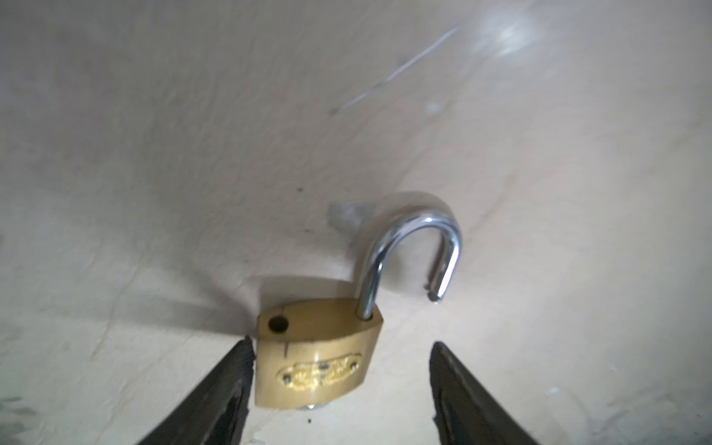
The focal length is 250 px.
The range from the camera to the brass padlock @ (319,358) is 9cm.
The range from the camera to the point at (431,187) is 9cm.
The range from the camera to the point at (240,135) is 7cm.
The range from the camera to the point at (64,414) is 10cm.
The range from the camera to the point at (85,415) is 11cm.
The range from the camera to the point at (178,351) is 10cm.
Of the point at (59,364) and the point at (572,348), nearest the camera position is the point at (59,364).
